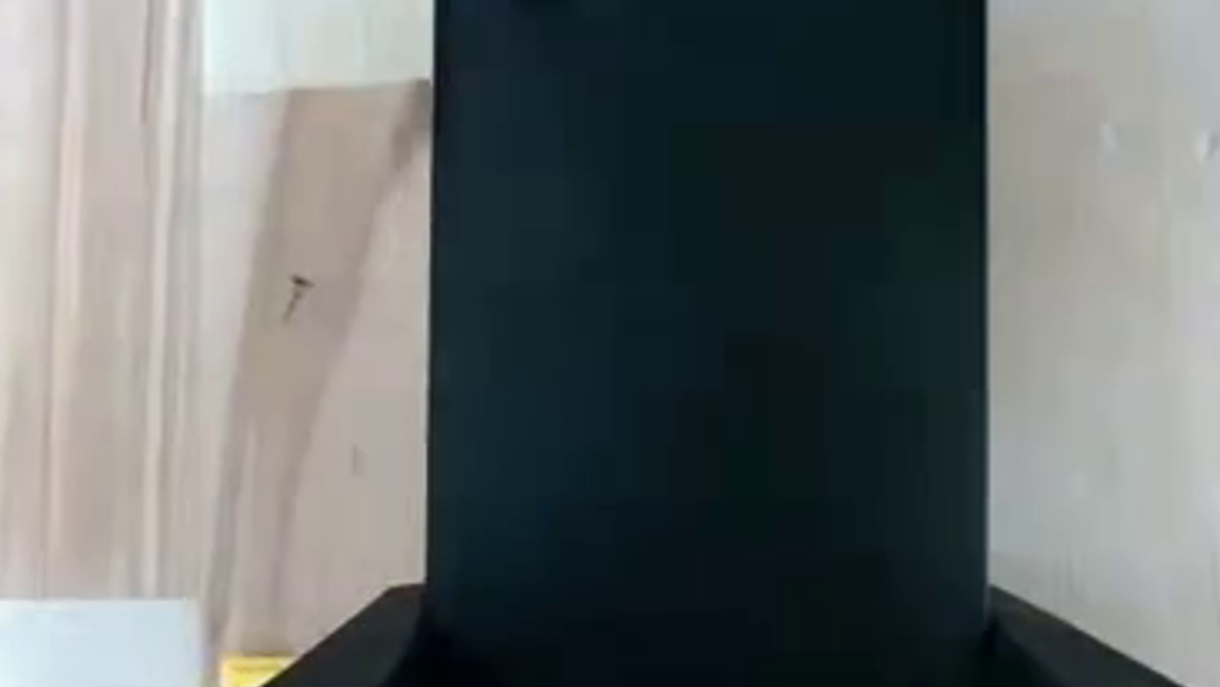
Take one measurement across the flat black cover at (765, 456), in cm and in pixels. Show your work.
Real size ≈ 4.7 cm
Edges: (428, 456), (984, 456)
Size in the image = 984 − 428 = 556 px
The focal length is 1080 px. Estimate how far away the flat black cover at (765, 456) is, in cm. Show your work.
Distance = focal length × real size / size in the image = 1080 × 4.7 / 556 = 9.1 cm
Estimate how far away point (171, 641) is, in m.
0.151
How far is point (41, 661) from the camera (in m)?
0.153
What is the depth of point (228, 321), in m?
0.155
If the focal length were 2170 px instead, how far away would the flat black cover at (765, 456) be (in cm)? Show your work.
Distance = focal length × real size / size in the image = 2170 × 4.7 / 556 = 18.3 cm
